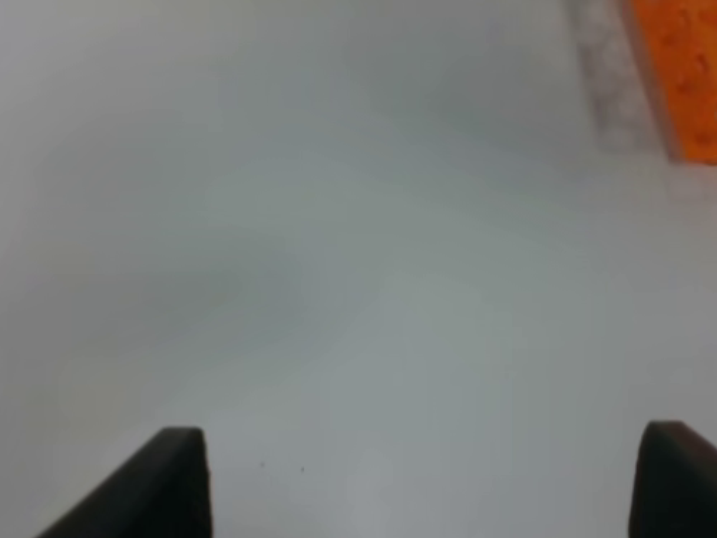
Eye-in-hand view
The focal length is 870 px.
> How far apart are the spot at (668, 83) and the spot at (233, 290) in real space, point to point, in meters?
0.254
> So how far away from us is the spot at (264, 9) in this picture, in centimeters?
49.8
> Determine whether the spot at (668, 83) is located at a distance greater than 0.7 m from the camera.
No.
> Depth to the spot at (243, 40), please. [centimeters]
48.5
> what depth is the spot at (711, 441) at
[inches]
4.4
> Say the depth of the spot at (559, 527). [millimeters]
346
